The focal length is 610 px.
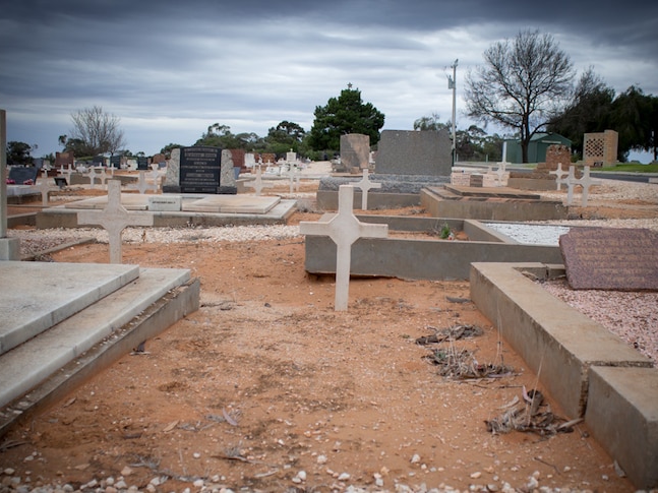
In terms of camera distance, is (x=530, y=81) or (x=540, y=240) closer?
(x=540, y=240)

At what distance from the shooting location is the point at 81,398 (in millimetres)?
3357

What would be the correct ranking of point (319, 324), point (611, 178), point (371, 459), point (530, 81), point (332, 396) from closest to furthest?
1. point (371, 459)
2. point (332, 396)
3. point (319, 324)
4. point (611, 178)
5. point (530, 81)

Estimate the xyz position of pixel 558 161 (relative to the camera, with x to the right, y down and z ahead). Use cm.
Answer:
(1117, -415, 2932)

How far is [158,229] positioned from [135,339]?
25.7 feet

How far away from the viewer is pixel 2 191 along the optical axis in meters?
6.04

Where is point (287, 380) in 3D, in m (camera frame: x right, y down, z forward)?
(-0.26, 0.83, 3.80)

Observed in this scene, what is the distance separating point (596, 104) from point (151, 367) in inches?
2294

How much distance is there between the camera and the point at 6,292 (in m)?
4.41

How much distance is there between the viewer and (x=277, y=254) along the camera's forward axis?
8.86 m

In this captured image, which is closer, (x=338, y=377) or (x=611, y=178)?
(x=338, y=377)

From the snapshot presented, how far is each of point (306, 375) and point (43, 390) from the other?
4.94 feet

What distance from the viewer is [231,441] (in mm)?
2977

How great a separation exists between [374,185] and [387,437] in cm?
1113

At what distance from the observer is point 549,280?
18.3 ft

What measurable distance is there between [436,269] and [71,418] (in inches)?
192

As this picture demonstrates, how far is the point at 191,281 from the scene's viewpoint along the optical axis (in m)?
5.62

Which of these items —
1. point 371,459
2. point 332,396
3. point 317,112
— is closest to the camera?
point 371,459

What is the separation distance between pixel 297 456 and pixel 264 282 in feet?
15.3

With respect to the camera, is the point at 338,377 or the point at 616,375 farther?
the point at 338,377

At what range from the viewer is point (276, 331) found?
501cm

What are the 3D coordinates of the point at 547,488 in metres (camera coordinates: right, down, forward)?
(0.91, 1.01, 2.51)

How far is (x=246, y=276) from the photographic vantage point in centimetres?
766
